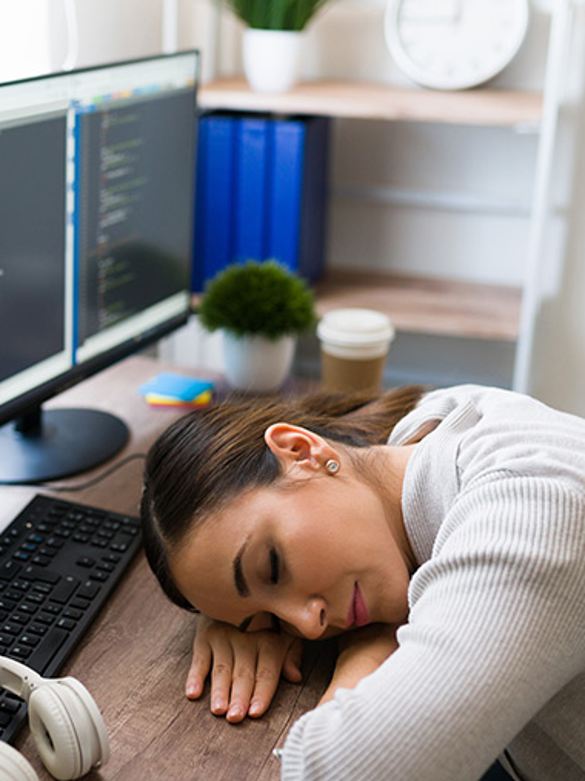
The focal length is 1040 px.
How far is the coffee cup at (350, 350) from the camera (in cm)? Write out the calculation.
Endpoints: (355, 309), (355, 392)
True size ≈ 12.6 cm
Size in pixels = 392 - 309 = 83 px
Depth = focal length × true size / size in pixels = 1040 × 12.6 / 83 = 157.9 cm
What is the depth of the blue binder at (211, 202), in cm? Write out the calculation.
Endpoints: (209, 113), (202, 291)
True size ≈ 33.6 cm
Size in pixels = √((209 - 202)² + (291 - 113)²) = 178 px
Depth = focal length × true size / size in pixels = 1040 × 33.6 / 178 = 196.3 cm
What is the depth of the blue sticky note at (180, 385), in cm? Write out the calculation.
Endpoints: (146, 382), (210, 392)
True size ≈ 10.0 cm
Size in pixels = √((210 - 146)² + (392 - 382)²) = 65 px
Depth = focal length × true size / size in pixels = 1040 × 10.0 / 65 = 160.0 cm
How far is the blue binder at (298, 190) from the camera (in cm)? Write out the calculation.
Endpoints: (313, 116), (308, 282)
True size ≈ 31.3 cm
Size in pixels = √((313 - 308)² + (282 - 116)²) = 166 px
Depth = focal length × true size / size in pixels = 1040 × 31.3 / 166 = 196.1 cm
